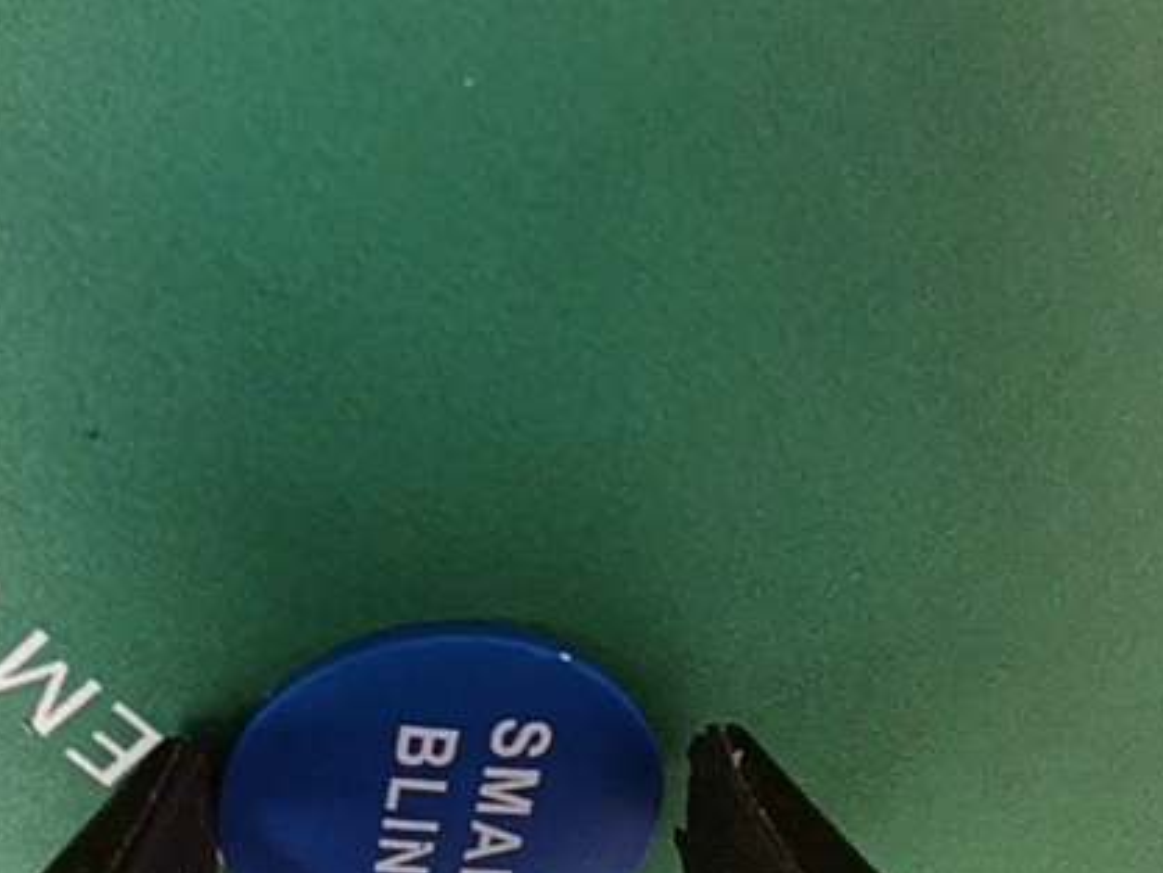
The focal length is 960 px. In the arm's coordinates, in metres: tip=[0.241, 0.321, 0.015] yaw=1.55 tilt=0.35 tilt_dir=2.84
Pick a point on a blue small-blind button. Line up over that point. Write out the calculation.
Blue small-blind button: pixel (446, 796)
Going straight down, the gripper lands at: (455, 788)
Offset right in the image ≈ -0.001 m
Offset up in the image ≈ 0.001 m
Image right, in the arm's axes = (cos(yaw), sin(yaw)) = (cos(1.55), sin(1.55)) = (0.021, 1.000)
Image up, in the arm's axes = (-sin(yaw), cos(yaw)) = (-1.000, 0.021)
Move = offset right · image right + offset up · image up = -0.001 · (0.021, 1.000) + 0.001 · (-1.000, 0.021) = (-0.001, -0.001) m
New position = tip + move = (0.241, 0.321) + (-0.001, -0.001) = (0.240, 0.320) m
Distance to move = √((-0.001)² + (-0.001)²) = 0.001 m
Lined up already (within 0.02 m)? 0.001 < 0.02, so yes
